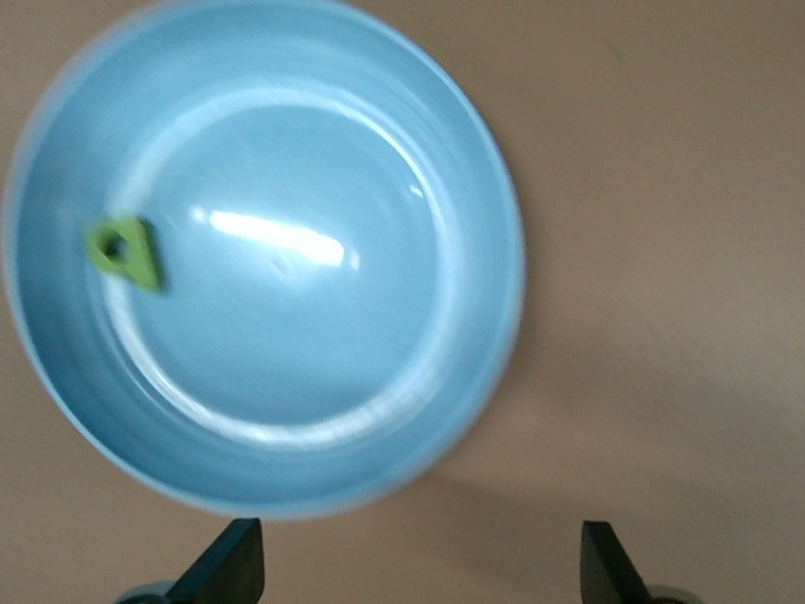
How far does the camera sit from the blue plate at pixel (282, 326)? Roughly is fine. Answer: ~9 inches
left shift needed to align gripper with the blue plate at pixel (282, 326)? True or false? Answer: true
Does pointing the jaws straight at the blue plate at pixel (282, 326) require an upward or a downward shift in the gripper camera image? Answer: up
